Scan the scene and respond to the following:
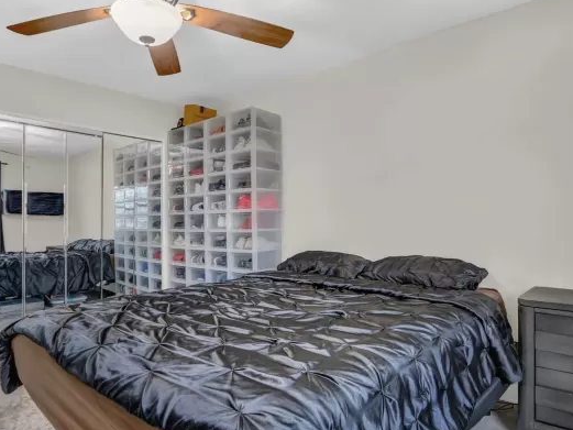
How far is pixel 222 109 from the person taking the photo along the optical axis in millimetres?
4239

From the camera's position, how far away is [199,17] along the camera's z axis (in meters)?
1.96

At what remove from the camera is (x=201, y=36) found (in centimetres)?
273

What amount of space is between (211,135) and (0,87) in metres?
1.81

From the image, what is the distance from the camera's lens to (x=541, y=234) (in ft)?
7.75

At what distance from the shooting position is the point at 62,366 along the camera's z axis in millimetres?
1381

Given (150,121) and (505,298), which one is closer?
(505,298)

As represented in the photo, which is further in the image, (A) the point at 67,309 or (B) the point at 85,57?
(B) the point at 85,57

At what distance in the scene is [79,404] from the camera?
1324mm

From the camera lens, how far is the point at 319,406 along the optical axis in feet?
3.00

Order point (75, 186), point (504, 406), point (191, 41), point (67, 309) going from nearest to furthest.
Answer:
point (67, 309) < point (504, 406) < point (191, 41) < point (75, 186)

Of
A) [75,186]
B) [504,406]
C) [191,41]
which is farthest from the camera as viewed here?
[75,186]

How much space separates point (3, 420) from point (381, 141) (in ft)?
10.3

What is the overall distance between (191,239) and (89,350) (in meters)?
2.66

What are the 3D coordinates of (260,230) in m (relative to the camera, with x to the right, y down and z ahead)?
(-0.26, 0.15, 3.52)

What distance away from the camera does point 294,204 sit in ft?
11.9

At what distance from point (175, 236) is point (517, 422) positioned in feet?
11.2

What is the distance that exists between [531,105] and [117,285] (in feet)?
13.4

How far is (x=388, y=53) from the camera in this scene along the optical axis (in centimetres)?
304

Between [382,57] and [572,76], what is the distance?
128cm

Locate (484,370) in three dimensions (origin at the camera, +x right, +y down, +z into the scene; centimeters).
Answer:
(93, 73, 179)

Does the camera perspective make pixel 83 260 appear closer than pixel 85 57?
No

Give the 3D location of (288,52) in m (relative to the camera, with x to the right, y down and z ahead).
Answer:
(0.01, -1.31, 3.05)
